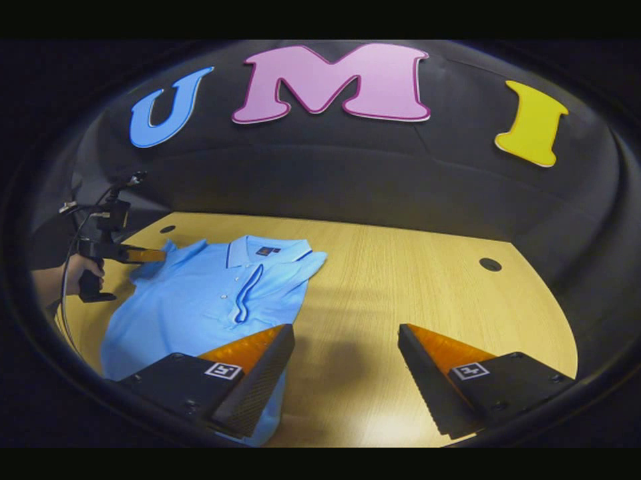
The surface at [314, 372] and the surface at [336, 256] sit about 0.264 m from each other.
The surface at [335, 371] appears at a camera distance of 0.208 m.
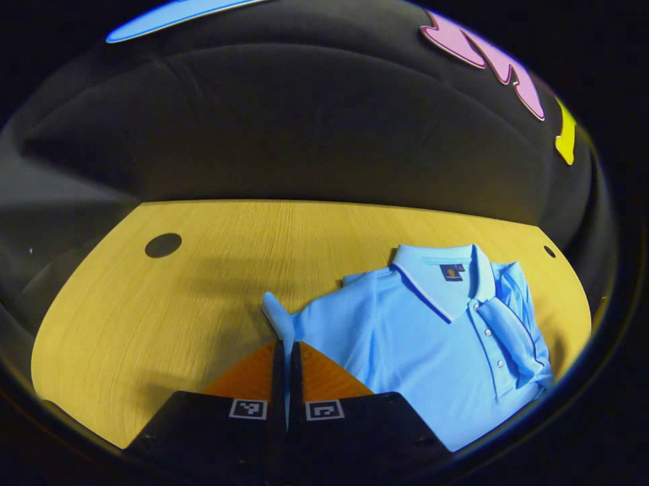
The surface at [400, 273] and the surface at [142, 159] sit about 0.363 m from each other.
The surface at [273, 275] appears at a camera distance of 0.194 m.
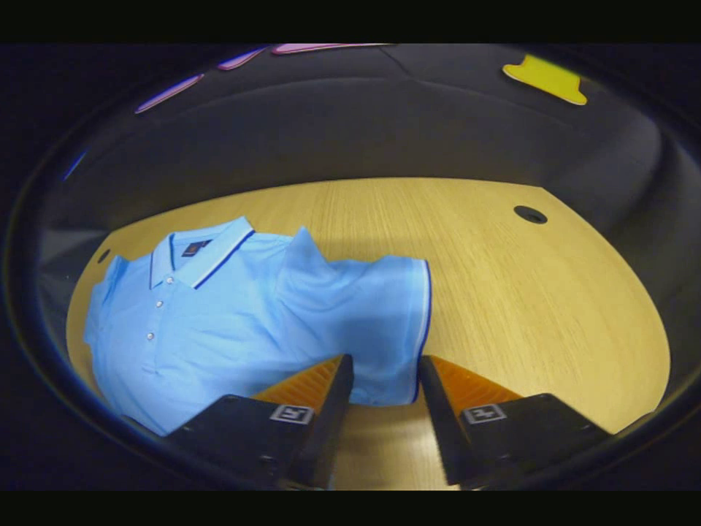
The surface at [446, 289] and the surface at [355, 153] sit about 0.288 m from each other.
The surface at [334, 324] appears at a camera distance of 0.177 m.
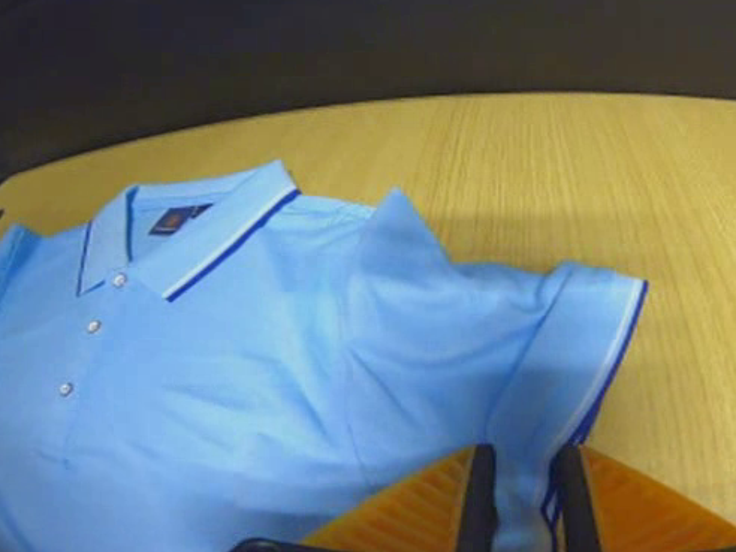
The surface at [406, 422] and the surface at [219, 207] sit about 0.206 m from each other.
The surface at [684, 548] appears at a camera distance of 0.067 m.
